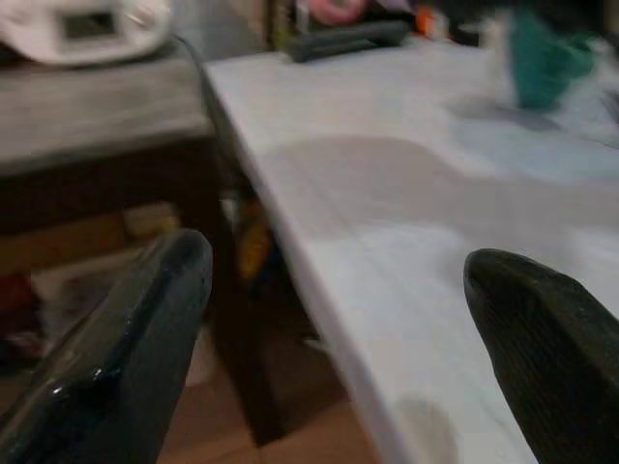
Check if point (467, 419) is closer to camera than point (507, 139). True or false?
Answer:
true
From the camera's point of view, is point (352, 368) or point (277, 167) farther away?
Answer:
point (277, 167)
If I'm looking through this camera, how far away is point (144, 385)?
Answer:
6.4 centimetres
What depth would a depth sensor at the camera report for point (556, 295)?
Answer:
7.0 centimetres
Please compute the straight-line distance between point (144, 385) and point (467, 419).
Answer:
9.5 centimetres
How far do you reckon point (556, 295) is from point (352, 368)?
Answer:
9.6 centimetres
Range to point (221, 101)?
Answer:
46.4 centimetres
